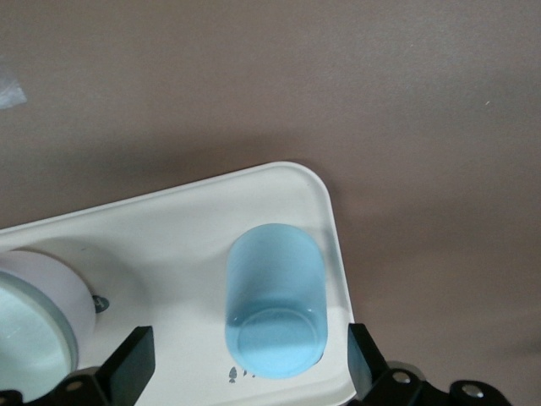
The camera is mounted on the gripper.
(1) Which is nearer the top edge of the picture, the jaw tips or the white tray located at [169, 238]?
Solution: The white tray located at [169, 238] is closer to the top edge than the jaw tips.
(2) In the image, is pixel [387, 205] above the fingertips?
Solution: Yes.
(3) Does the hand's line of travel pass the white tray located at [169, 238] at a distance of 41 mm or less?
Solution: No
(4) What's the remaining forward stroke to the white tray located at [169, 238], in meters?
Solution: Estimated 0.086 m.
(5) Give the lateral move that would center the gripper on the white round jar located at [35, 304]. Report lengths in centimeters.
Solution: My estimate is 13.3 cm left.
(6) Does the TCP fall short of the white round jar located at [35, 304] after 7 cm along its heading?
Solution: No
